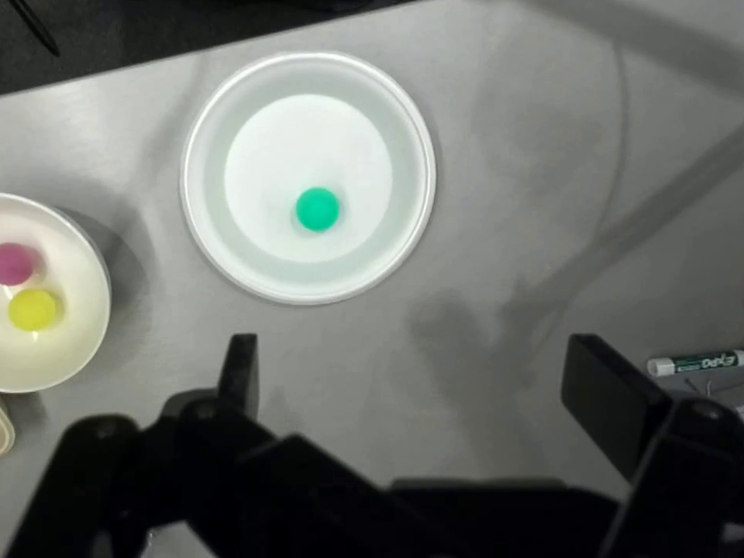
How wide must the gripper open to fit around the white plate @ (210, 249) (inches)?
Around 8.9 inches
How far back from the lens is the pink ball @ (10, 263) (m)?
Around 0.501 metres
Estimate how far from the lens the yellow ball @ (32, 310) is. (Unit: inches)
Around 20.4 inches
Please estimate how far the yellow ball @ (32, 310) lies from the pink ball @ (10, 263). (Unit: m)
Around 0.047 metres
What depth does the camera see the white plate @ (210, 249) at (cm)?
Around 51.8 centimetres
